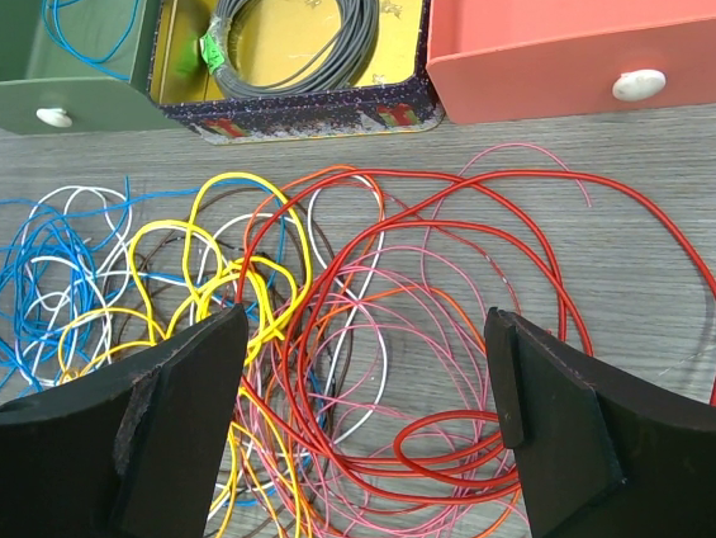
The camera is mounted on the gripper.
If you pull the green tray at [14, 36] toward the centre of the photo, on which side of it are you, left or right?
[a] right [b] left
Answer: a
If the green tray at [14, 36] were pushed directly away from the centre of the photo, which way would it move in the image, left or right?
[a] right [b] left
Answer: b
